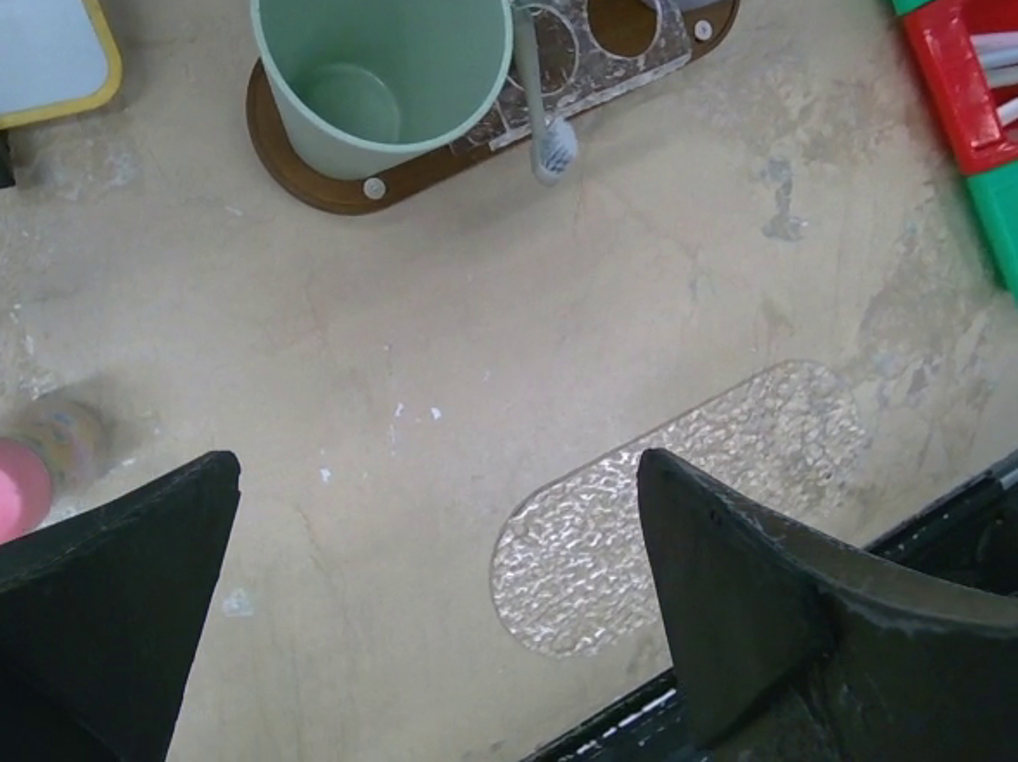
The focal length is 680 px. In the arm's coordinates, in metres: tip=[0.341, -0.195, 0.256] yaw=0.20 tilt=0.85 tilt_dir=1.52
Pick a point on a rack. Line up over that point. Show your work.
Rack: at (590, 37)
Spot straight below the gripper: (338, 391)
Error right in the picture: about 0.098 m
Error up in the picture: about 0.162 m
Picture right, in the arm's axes = (cos(yaw), sin(yaw)) = (cos(0.20), sin(0.20)) = (0.980, 0.199)
Picture up, in the arm's axes = (-sin(yaw), cos(yaw)) = (-0.199, 0.980)
Move = error right * picture right + error up * picture up = 0.098 * (0.980, 0.199) + 0.162 * (-0.199, 0.980) = (0.064, 0.178) m
Goal = tip + move = (0.341, -0.195) + (0.064, 0.178) = (0.405, -0.017) m
Length of the move = sqrt(0.064^2 + 0.178^2) = 0.189 m
Lined up before moving (within 0.02 m)? 0.189 >= 0.02, so no
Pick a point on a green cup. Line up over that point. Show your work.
Green cup: at (367, 54)
Spot straight below the gripper: (338, 391)
Error right in the picture: about 0.008 m
Error up in the picture: about 0.168 m
Picture right, in the arm's axes = (cos(yaw), sin(yaw)) = (cos(0.20), sin(0.20)) = (0.980, 0.199)
Picture up, in the arm's axes = (-sin(yaw), cos(yaw)) = (-0.199, 0.980)
Move = error right * picture right + error up * picture up = 0.008 * (0.980, 0.199) + 0.168 * (-0.199, 0.980) = (-0.026, 0.166) m
Goal = tip + move = (0.341, -0.195) + (-0.026, 0.166) = (0.315, -0.029) m
Length of the move = sqrt((-0.026)^2 + 0.166^2) = 0.168 m
Lined up before moving (within 0.02 m)? 0.168 >= 0.02, so no
